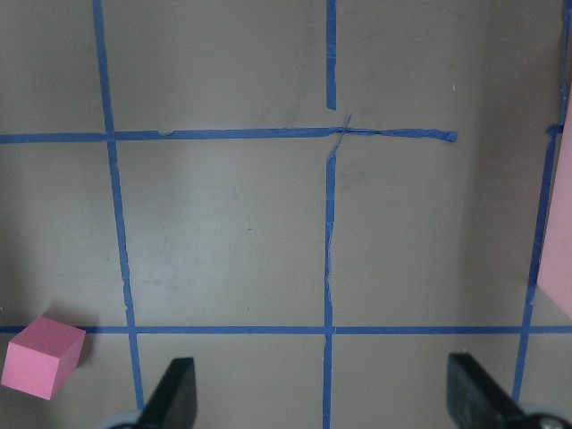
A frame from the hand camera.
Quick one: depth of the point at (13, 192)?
~47.7 cm
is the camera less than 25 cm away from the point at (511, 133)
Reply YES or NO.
NO
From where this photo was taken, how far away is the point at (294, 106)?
~44.4 cm
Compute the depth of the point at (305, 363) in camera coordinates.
~51.4 cm
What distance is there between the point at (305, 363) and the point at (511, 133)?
~35.5 cm
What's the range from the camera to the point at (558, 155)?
~44.7 cm
